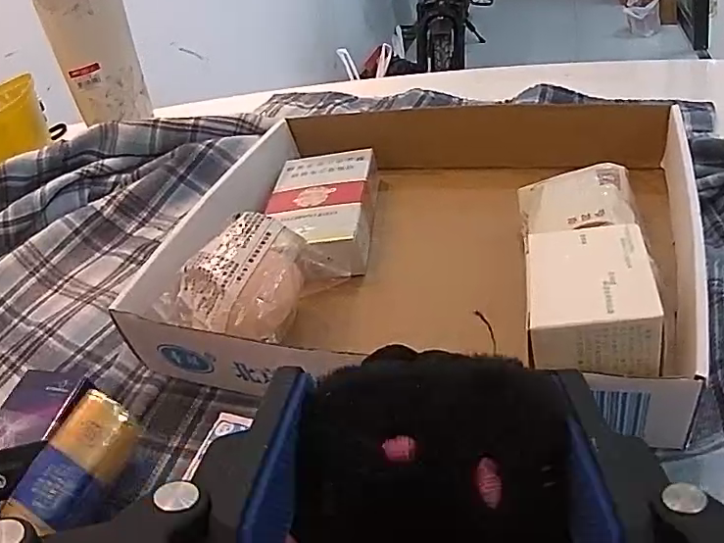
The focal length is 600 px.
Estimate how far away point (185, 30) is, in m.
1.220
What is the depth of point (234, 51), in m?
1.423
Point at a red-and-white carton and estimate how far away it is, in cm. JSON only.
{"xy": [327, 201], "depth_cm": 31.6}
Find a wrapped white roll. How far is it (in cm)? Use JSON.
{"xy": [577, 196], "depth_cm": 26.5}
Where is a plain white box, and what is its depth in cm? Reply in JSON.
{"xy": [597, 304], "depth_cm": 17.9}
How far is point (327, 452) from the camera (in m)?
0.099
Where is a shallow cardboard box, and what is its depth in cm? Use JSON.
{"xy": [687, 211], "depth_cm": 23.3}
